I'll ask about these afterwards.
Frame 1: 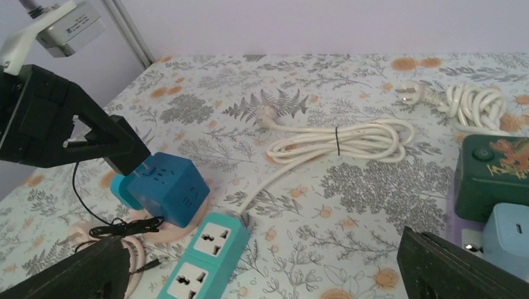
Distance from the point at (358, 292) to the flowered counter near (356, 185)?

About 12.4 centimeters

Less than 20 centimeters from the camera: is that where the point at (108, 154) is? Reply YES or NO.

NO

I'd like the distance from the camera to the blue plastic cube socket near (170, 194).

About 31.5 centimeters

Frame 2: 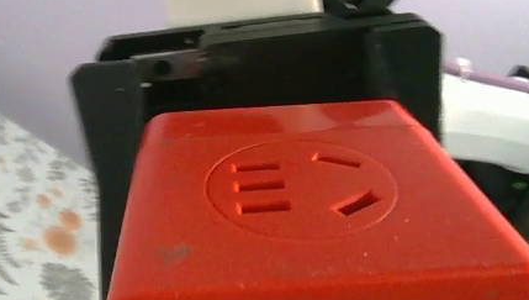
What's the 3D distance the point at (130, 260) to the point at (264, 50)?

About 8.3 centimeters

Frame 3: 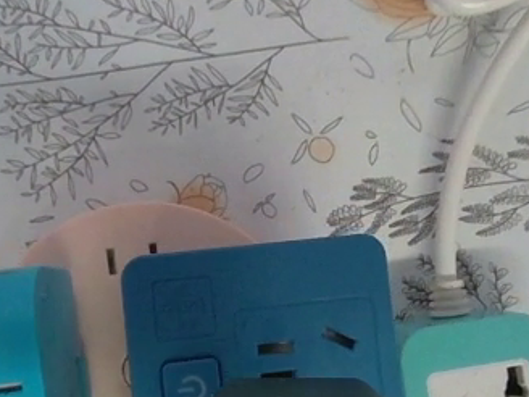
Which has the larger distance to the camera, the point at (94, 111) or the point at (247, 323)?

The point at (94, 111)

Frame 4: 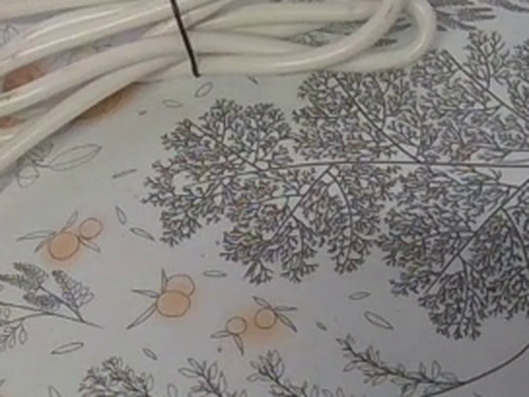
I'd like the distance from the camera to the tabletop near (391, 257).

About 25.8 centimeters

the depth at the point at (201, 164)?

About 28.9 centimeters

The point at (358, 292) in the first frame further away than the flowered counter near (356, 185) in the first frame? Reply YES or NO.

NO

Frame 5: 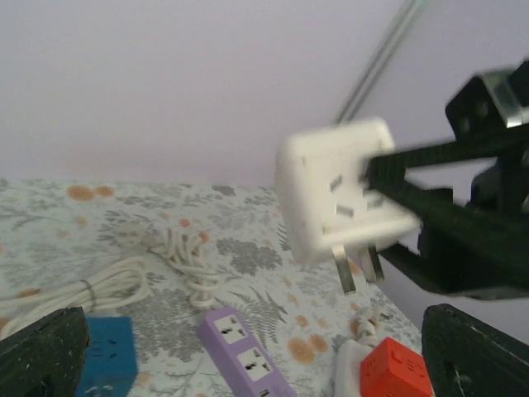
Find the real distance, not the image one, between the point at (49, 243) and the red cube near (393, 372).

About 45.4 centimeters

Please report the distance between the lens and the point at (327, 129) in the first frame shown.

About 38.4 centimeters

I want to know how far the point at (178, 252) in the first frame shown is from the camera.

About 36.2 centimeters

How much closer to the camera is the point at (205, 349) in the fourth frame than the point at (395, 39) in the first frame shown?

25.6 centimeters

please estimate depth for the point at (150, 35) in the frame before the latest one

About 28.5 centimeters

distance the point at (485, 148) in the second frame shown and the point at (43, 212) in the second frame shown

About 46.3 centimeters

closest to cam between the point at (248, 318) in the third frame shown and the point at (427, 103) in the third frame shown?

The point at (248, 318) in the third frame shown

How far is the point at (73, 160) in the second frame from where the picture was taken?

About 74.3 centimeters

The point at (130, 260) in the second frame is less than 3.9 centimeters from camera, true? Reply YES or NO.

NO

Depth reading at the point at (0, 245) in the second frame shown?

About 51.8 centimeters

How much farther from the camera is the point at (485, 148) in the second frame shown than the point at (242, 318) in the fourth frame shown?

13.2 centimeters

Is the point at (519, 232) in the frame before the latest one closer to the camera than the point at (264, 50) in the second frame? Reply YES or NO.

NO

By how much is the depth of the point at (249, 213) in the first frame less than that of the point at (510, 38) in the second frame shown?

35.2 centimeters

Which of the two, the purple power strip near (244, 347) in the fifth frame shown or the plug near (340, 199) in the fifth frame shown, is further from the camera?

The purple power strip

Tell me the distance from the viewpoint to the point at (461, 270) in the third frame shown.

About 24.6 centimeters

